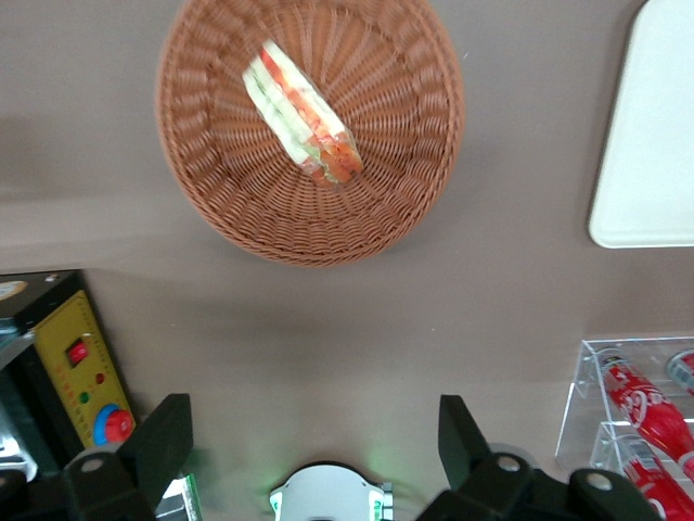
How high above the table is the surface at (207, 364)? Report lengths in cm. 0.0 cm
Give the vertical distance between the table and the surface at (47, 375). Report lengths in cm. 11.6 cm
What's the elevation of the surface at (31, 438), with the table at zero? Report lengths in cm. 13.9 cm
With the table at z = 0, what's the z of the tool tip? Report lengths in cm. 34.9 cm
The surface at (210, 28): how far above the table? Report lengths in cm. 3.4 cm
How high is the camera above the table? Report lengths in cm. 47.5 cm
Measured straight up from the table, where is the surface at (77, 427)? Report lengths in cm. 11.0 cm
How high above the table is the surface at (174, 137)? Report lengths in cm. 5.5 cm
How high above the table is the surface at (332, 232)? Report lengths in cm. 2.6 cm
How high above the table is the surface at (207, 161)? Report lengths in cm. 2.5 cm
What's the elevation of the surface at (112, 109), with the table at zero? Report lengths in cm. 0.0 cm
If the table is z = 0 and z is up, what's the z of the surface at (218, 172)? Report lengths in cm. 2.0 cm
